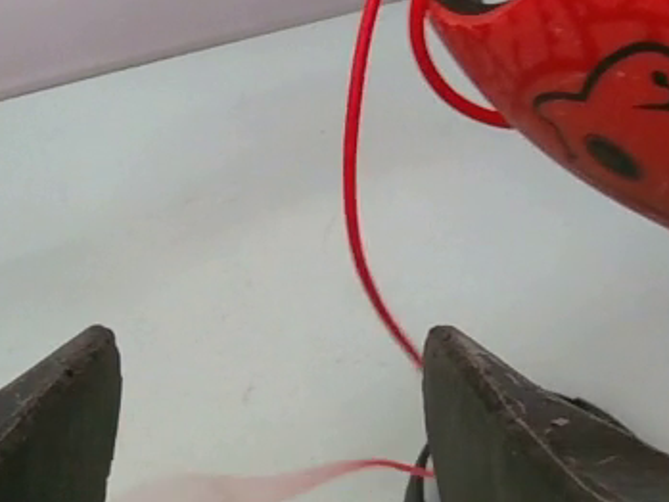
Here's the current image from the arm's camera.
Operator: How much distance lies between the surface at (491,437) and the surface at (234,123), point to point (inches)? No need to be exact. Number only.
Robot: 23
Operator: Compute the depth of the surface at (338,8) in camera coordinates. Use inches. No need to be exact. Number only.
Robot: 34
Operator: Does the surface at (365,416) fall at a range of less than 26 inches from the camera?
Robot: Yes.
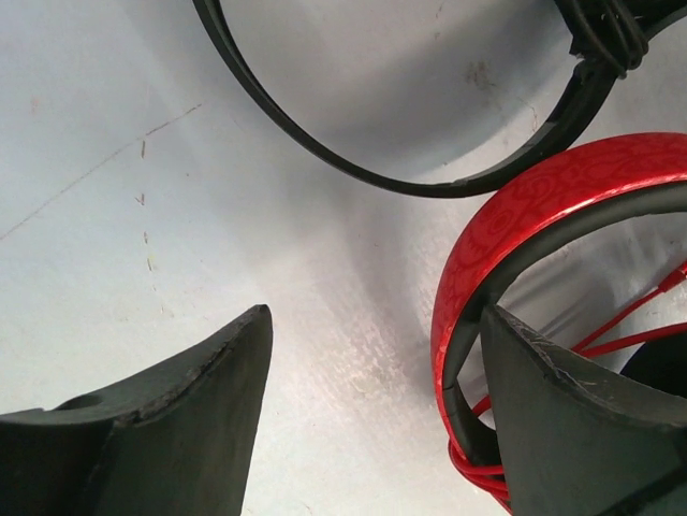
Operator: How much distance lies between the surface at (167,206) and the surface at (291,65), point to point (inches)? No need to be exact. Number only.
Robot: 3
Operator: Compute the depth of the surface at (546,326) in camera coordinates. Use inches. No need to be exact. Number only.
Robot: 9
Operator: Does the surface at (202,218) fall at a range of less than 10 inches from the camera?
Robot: Yes.
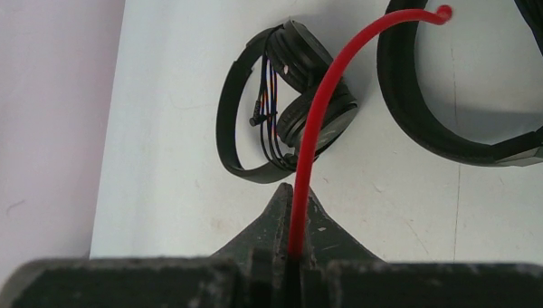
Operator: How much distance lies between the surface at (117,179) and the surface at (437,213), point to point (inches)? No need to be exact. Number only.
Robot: 23
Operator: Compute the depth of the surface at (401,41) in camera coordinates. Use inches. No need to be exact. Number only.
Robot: 11
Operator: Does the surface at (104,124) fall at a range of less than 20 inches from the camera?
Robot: No.
